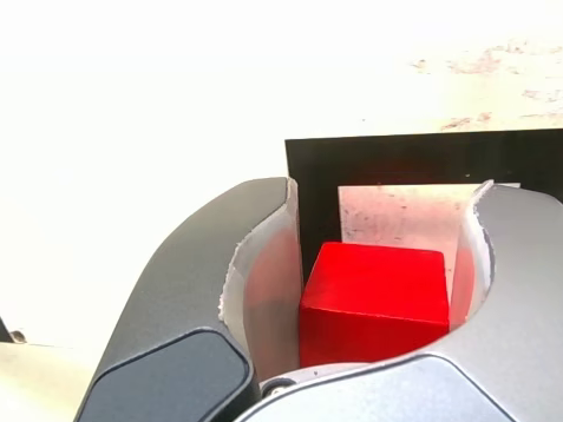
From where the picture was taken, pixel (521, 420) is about 0.052 metres away.
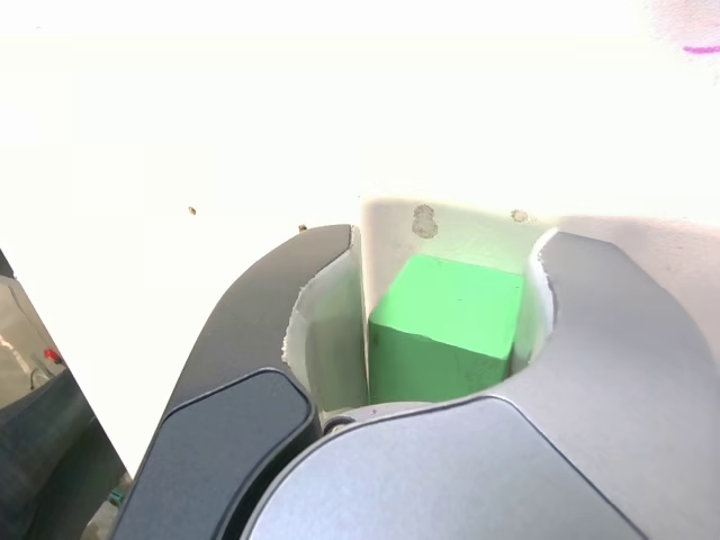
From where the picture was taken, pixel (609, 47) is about 0.098 metres away.
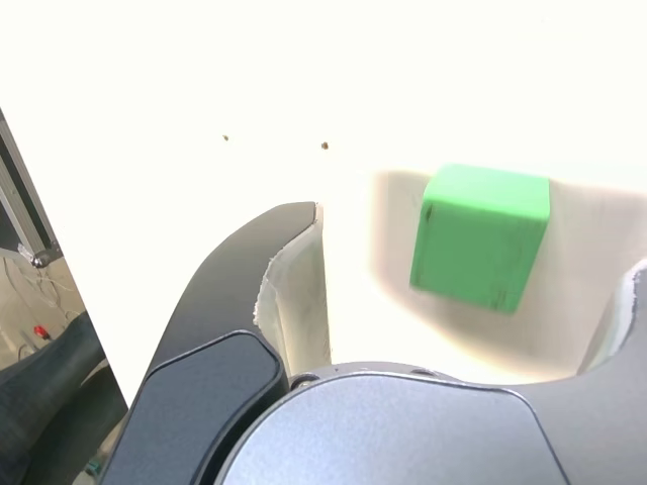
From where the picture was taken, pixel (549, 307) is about 0.171 metres away.
